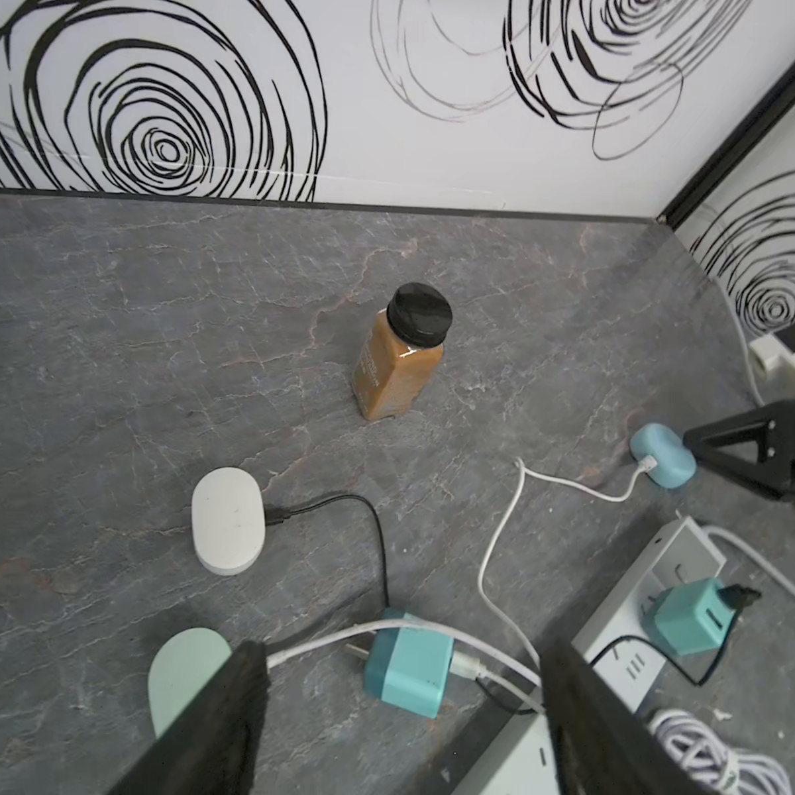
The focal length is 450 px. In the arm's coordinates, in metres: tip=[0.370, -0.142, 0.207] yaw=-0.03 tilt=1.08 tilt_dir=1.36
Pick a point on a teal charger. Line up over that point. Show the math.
Teal charger: pixel (410, 678)
Where the gripper would land: (287, 693)
Gap right in the picture ≈ 0.063 m
Gap up in the picture ≈ 0.006 m
Picture right, in the arm's axes = (cos(yaw), sin(yaw)) = (cos(-0.03), sin(-0.03)) = (1.000, -0.030)
Picture up, in the arm's axes = (-sin(yaw), cos(yaw)) = (0.030, 1.000)
Move = gap right × picture right + gap up × picture up = 0.063 × (1.000, -0.030) + 0.006 × (0.030, 1.000) = (0.063, 0.004) m
Target = tip + move = (0.370, -0.142) + (0.063, 0.004) = (0.433, -0.138) m
Length of the move = √(0.063² + 0.004²) = 0.063 m
Lined up already (within 0.02 m)? 0.063 ≥ 0.02, so no
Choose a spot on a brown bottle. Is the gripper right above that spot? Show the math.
Brown bottle: pixel (400, 365)
Where the gripper would land: (287, 693)
Gap right in the picture ≈ 0.042 m
Gap up in the picture ≈ 0.174 m
Picture right, in the arm's axes = (cos(yaw), sin(yaw)) = (cos(-0.03), sin(-0.03)) = (1.000, -0.030)
Picture up, in the arm's axes = (-sin(yaw), cos(yaw)) = (0.030, 1.000)
Move = gap right × picture right + gap up × picture up = 0.042 × (1.000, -0.030) + 0.174 × (0.030, 1.000) = (0.047, 0.173) m
Target = tip + move = (0.370, -0.142) + (0.047, 0.173) = (0.417, 0.031) m
Length of the move = √(0.047² + 0.173²) = 0.179 m
Lined up (within 0.02 m)? 0.179 ≥ 0.02, so no
